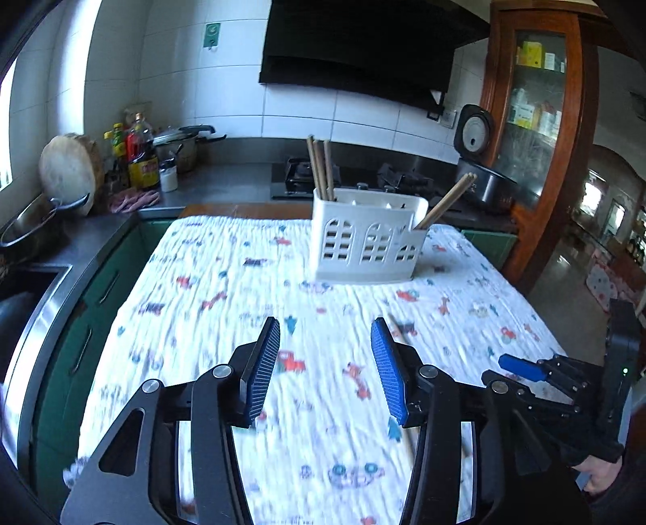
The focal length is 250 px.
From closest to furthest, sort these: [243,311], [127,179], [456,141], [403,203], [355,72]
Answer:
[243,311]
[403,203]
[127,179]
[355,72]
[456,141]

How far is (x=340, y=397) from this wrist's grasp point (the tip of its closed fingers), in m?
0.17

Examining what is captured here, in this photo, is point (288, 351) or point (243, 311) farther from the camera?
point (243, 311)

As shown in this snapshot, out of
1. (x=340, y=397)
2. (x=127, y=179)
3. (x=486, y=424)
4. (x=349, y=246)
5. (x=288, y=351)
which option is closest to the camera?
(x=486, y=424)

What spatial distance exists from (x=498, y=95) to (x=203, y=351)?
5.445 feet

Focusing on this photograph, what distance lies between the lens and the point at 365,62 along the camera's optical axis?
813mm

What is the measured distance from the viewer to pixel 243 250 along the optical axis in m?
0.47

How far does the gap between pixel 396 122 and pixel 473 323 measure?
1.09 m

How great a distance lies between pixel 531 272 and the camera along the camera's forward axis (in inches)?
38.22

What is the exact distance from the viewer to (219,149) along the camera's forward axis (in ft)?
3.26

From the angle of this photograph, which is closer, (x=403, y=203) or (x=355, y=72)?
(x=403, y=203)

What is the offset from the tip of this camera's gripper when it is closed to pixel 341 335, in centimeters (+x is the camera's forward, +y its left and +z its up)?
(19.6, -2.1, -6.5)

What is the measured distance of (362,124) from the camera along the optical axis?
1074 millimetres

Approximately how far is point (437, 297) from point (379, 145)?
990mm

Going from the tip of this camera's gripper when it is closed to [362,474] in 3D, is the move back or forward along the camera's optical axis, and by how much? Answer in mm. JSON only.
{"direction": "forward", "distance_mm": 46}

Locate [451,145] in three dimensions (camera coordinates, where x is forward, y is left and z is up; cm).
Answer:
(119.6, -72.1, 66.3)

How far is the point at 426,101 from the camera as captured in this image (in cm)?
97.6

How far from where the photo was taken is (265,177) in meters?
0.89

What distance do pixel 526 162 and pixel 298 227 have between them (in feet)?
4.04

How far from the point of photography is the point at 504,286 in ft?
1.54

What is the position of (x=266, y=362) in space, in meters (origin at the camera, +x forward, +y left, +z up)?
(0.094, 0.024, -0.041)

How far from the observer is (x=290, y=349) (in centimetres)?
29.7

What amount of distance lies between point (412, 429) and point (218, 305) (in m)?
0.31

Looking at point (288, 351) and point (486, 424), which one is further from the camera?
point (288, 351)

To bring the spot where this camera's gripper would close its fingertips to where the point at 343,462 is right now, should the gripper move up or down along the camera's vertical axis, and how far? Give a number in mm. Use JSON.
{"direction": "down", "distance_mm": 164}

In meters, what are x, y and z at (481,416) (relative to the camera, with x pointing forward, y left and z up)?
(0.058, -0.051, -0.051)

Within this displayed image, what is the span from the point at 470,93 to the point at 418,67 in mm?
435
